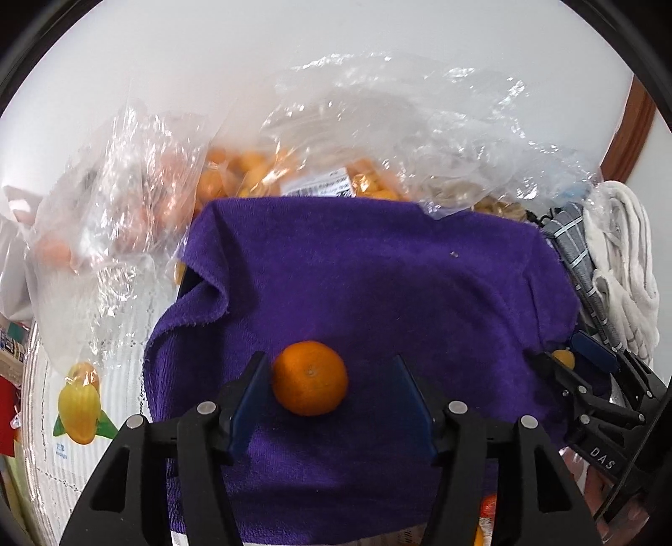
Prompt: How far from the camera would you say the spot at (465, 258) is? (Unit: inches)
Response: 8.2 in

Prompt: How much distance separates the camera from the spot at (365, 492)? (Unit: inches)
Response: 4.2 in

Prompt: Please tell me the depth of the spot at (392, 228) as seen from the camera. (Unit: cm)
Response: 19.6 cm

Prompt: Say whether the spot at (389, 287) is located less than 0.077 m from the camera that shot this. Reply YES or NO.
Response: NO

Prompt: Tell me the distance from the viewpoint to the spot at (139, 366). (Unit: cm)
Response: 13.0 cm

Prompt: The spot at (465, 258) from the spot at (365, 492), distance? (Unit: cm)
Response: 19.9 cm

